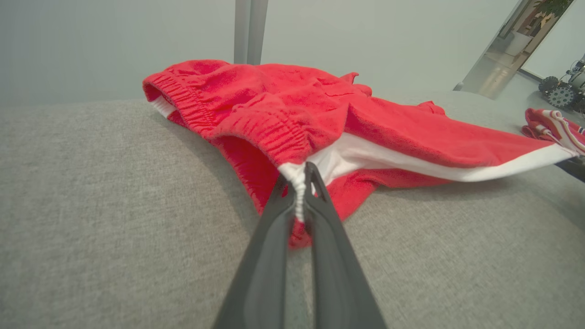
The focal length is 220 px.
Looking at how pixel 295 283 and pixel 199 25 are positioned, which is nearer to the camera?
pixel 295 283

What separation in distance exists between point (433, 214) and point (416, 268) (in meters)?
0.05

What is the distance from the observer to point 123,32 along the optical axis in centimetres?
38.4

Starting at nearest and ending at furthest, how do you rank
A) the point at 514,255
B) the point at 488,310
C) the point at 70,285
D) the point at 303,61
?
the point at 70,285
the point at 488,310
the point at 514,255
the point at 303,61

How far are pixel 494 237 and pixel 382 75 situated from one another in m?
0.68

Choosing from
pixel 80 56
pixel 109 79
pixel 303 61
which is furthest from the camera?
pixel 303 61

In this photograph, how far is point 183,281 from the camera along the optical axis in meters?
0.10

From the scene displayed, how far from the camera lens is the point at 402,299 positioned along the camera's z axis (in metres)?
0.11

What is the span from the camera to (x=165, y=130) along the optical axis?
17.9 cm

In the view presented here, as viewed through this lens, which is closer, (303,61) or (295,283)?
(295,283)

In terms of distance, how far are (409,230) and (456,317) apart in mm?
51

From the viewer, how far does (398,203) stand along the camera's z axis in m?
0.16

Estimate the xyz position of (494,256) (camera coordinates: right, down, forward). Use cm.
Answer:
(13.6, 6.9, 14.6)

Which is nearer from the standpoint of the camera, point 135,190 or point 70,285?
point 70,285

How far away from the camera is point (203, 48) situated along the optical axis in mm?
461

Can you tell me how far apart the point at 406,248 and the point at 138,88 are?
0.55 metres

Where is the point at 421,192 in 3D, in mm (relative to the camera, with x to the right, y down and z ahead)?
(102, 30, 178)

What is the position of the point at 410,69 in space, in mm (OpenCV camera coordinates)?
(402, -297, 767)

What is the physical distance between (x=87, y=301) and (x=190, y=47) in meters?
0.48

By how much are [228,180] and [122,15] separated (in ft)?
1.40

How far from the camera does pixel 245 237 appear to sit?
4.84 inches

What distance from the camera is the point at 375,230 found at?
0.14m

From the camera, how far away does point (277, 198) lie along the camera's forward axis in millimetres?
82
